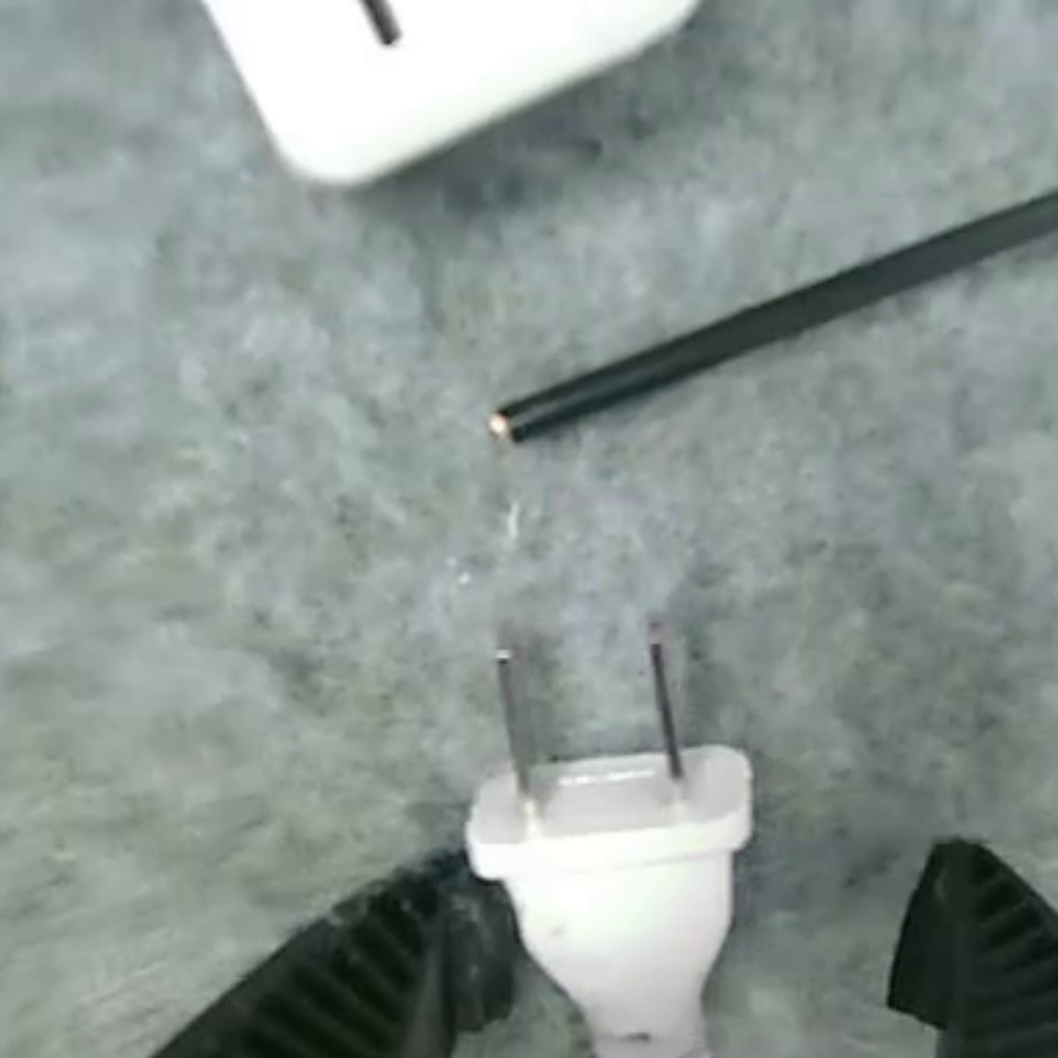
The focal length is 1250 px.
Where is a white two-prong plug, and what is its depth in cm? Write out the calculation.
Position in the image: (609, 848)
Edge pixels: (473, 865), (732, 901)
Size in pixels = sqrt((732 - 473)^2 + (901 - 865)^2) = 261 px
Actual size: about 2.3 cm
Depth = focal length * actual size / size in pixels = 1250 * 2.3 / 261 = 11.0 cm
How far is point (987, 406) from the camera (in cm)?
11.5
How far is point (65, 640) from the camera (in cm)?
10.2
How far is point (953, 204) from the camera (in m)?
0.108
